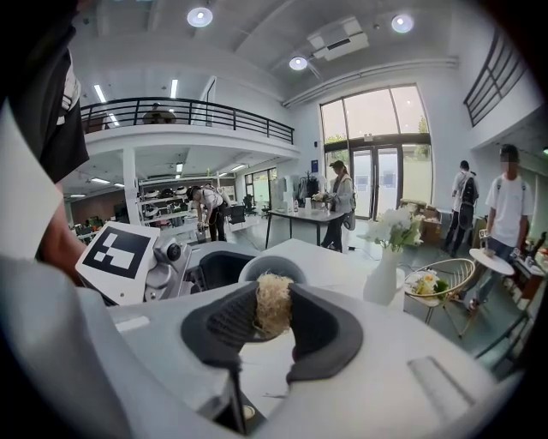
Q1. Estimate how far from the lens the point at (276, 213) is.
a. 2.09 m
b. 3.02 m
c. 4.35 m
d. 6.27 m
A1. a

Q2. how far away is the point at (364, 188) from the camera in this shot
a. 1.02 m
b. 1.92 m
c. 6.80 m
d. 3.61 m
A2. d

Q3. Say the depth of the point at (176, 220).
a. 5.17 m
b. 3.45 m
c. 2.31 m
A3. b

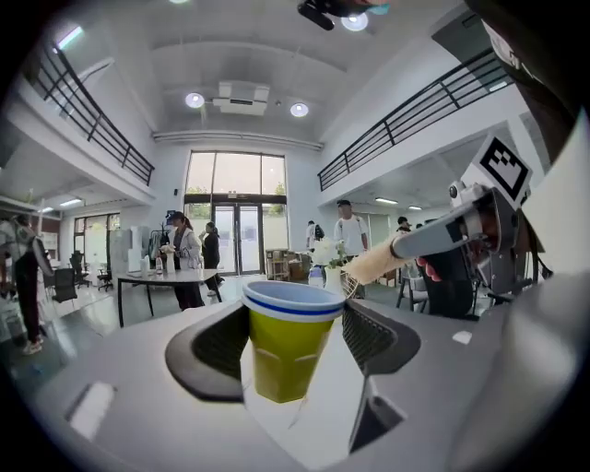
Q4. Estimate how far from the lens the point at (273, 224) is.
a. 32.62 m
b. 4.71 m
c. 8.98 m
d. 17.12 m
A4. b

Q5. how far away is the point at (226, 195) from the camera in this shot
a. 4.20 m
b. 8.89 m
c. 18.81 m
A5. a

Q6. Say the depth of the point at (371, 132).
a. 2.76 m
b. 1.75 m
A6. a

